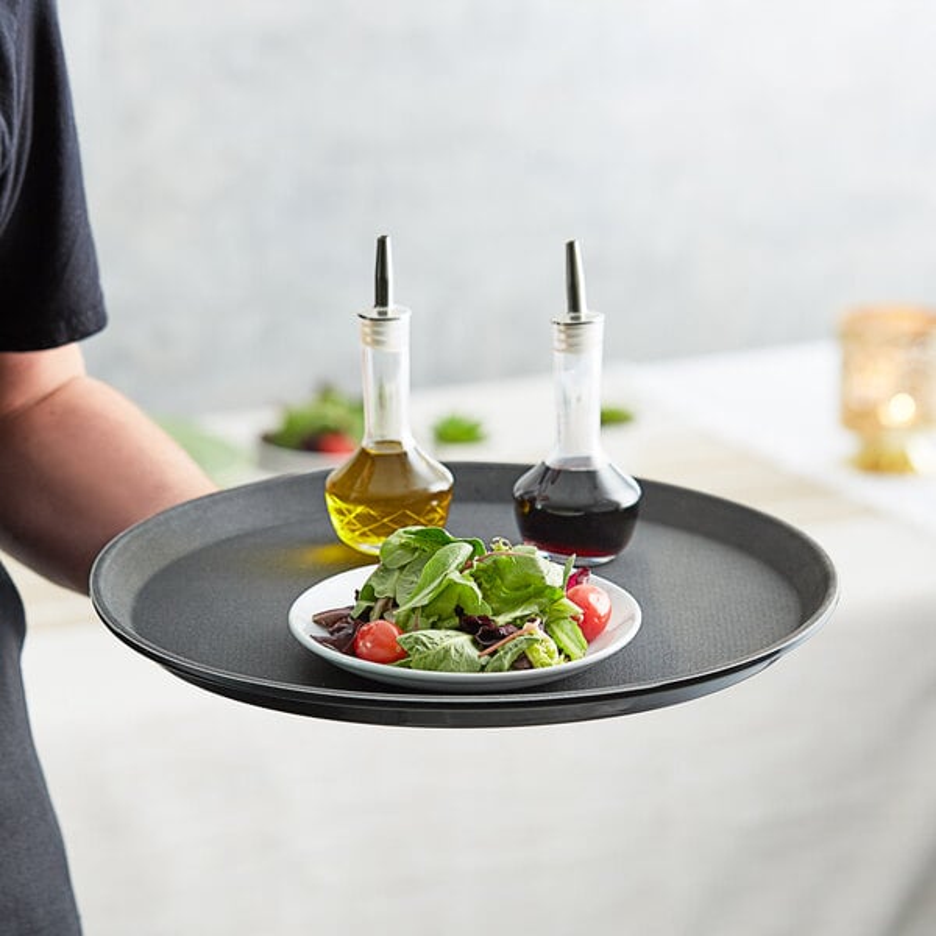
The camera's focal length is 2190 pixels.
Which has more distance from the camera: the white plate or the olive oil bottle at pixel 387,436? The olive oil bottle
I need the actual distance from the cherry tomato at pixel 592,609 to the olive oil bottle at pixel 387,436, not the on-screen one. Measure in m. 0.21 m
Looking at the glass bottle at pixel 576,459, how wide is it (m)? 0.07 m
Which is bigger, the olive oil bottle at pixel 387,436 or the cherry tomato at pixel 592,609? The olive oil bottle
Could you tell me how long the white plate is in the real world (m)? 0.18 m
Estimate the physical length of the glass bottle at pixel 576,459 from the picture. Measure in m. 0.19 m
